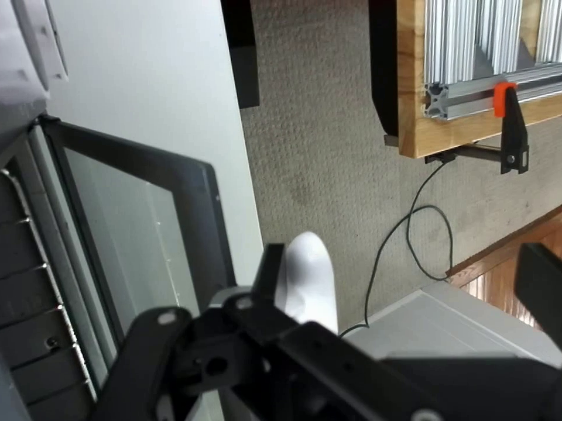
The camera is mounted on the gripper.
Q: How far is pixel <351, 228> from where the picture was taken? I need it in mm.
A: 1442 millimeters
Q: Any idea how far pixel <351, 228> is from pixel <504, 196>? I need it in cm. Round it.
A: 85 centimeters
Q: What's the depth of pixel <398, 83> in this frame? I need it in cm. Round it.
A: 49 centimeters
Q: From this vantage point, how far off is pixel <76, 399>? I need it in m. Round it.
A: 0.29 meters
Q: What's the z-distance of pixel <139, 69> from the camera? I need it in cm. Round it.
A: 29 centimeters
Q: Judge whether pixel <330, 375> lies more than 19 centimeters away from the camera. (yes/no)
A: No
